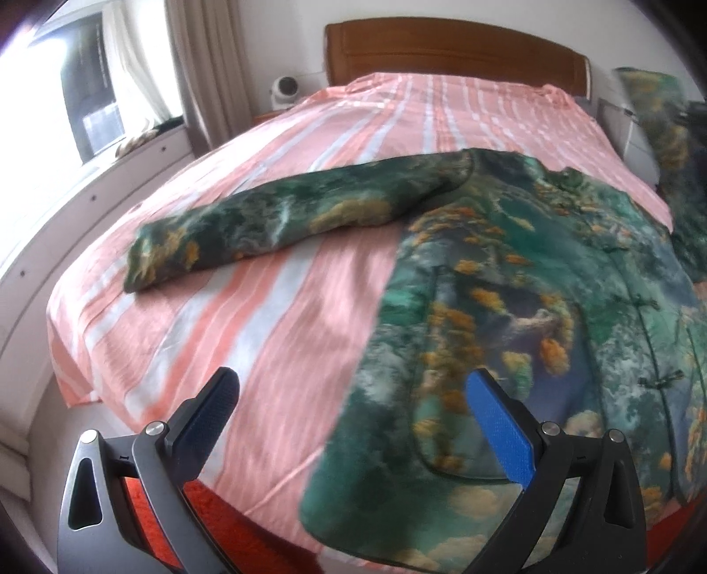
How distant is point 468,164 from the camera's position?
345mm

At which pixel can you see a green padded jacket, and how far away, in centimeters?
(508, 309), 17.2 centimeters

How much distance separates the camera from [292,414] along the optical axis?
0.166 metres

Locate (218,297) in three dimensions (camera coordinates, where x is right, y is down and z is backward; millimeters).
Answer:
(-129, 5, -243)

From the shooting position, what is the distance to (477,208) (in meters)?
0.274

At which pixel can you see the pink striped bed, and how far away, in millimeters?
(287, 309), 228 millimeters

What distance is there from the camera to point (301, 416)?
0.541 ft

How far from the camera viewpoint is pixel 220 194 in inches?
15.69

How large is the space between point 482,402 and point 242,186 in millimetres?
454

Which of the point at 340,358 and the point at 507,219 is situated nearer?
the point at 340,358

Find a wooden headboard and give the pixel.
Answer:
(442, 49)

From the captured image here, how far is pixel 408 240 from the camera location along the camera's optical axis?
0.243 meters

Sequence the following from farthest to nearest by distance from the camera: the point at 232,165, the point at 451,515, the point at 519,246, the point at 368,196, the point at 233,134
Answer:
the point at 233,134 → the point at 232,165 → the point at 368,196 → the point at 519,246 → the point at 451,515

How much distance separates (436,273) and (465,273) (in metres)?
0.024

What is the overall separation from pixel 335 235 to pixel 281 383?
0.169 metres

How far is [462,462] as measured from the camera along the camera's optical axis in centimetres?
11.4

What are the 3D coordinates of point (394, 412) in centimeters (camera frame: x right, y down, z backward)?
(2.3, 6.3, -13.3)

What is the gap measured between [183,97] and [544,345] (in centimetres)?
216.5

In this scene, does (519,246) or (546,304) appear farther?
(519,246)

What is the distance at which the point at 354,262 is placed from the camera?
0.855 feet
